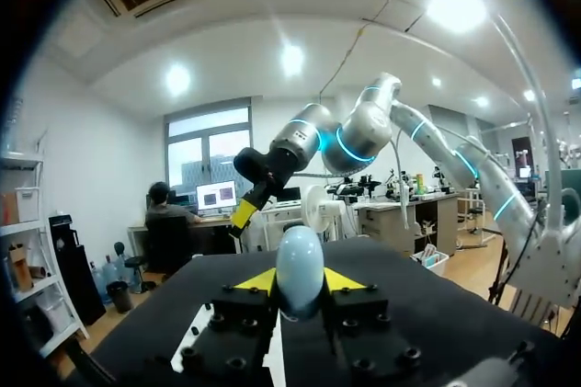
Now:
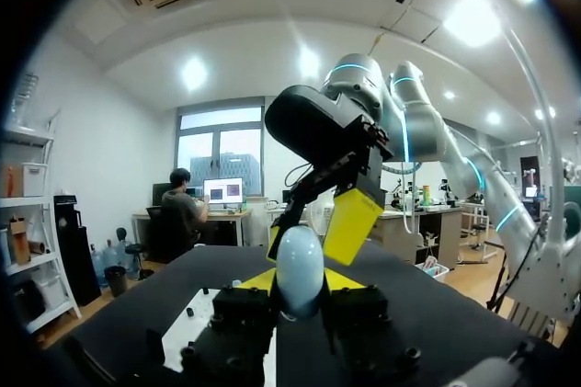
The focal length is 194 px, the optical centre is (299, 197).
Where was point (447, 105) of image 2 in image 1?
[434, 91]
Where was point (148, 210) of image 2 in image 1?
[144, 222]
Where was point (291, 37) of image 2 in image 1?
[275, 35]
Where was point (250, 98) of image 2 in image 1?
[236, 100]
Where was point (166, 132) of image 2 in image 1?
[155, 141]
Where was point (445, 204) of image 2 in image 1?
[440, 191]
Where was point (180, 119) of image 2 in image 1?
[168, 127]
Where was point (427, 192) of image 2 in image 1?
[421, 181]
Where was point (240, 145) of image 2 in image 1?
[230, 147]
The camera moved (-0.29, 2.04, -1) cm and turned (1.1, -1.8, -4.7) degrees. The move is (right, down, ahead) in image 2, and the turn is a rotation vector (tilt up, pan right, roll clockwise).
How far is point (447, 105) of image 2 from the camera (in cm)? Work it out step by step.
In image 1: (434, 91)
Lens distortion: too large to triangulate
Depth by eye ≈ 239.9 cm
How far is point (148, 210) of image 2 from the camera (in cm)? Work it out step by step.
In image 1: (144, 222)
Lens distortion: too large to triangulate
Depth by eye ≈ 144.2 cm
